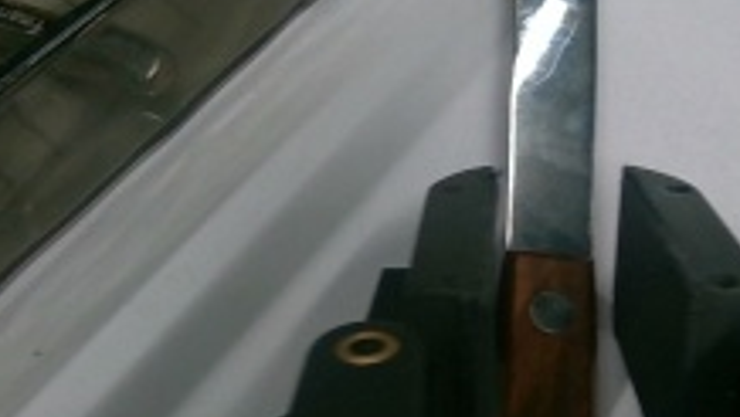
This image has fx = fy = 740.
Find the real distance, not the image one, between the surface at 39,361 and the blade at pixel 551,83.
Approximately 83 millimetres
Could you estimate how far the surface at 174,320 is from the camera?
Approximately 113 millimetres
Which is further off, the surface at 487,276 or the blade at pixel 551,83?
The blade at pixel 551,83
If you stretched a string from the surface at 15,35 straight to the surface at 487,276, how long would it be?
Approximately 100 millimetres
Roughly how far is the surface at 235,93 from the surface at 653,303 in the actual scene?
Approximately 79 millimetres
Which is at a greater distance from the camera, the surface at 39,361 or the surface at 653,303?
The surface at 39,361
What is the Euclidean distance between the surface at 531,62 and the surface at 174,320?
Approximately 65 millimetres
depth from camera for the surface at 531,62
Approximately 109 millimetres
